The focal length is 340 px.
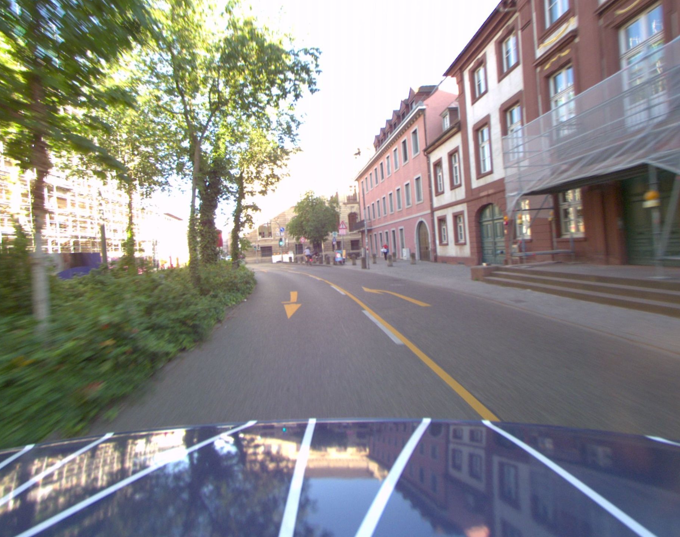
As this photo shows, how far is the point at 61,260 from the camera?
12.4 meters

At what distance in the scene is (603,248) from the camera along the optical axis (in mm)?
10516

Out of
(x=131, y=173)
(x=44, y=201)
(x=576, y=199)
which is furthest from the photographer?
(x=44, y=201)

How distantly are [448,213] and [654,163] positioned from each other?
14759 mm

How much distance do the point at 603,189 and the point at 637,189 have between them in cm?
78

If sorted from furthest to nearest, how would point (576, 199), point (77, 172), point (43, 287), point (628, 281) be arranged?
point (77, 172) > point (576, 199) > point (628, 281) > point (43, 287)

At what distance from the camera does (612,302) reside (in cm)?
767

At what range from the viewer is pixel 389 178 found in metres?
33.4

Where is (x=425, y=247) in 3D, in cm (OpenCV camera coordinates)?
(641, -166, 2657)

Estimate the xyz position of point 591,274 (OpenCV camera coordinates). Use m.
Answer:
(6.66, 0.14, 9.64)

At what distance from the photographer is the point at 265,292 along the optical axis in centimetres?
1335

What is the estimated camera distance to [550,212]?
12011mm

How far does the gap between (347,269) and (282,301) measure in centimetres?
1451

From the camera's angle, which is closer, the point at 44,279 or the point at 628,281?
the point at 44,279

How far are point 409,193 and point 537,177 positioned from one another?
1877cm

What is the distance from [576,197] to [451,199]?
9.54 metres

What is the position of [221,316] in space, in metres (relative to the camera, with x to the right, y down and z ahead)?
(-2.80, 1.10, 7.80)

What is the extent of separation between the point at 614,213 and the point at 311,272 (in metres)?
17.4

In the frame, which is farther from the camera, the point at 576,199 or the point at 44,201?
the point at 44,201

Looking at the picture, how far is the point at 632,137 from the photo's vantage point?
745cm

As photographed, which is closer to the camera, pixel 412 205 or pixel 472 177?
pixel 472 177

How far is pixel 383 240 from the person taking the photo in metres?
38.7

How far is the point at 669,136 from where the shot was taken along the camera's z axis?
672 centimetres
